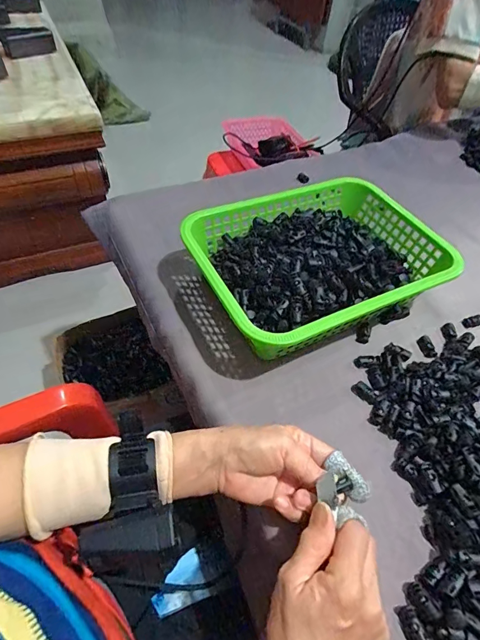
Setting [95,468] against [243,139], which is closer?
[95,468]

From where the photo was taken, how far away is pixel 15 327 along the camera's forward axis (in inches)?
40.99

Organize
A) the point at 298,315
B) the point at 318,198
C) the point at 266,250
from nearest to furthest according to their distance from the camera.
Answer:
the point at 298,315, the point at 266,250, the point at 318,198

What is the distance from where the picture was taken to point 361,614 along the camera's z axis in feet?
0.826

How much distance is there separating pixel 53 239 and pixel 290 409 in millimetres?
948

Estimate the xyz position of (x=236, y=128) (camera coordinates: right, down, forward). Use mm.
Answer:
(-9, -586, 1165)

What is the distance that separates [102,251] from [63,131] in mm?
370

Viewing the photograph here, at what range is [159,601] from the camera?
0.414m

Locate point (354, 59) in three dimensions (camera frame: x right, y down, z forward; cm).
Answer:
(31.8, -72.3, 105.9)

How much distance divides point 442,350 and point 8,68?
1199mm

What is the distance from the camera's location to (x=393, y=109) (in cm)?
94.3

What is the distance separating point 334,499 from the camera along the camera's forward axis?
11.83 inches

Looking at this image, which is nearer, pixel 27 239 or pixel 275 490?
pixel 275 490

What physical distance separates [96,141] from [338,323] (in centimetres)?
83.8

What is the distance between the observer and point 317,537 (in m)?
0.281

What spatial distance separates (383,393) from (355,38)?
3.373 ft

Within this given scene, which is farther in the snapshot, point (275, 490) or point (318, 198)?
point (318, 198)

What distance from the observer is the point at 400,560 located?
12.78 inches

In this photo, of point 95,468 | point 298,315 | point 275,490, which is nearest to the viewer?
point 95,468

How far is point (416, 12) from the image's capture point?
88.2 centimetres

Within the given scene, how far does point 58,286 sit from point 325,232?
891 mm

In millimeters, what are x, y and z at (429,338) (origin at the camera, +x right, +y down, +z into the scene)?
(233, 22, 471)

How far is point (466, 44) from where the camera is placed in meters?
0.737
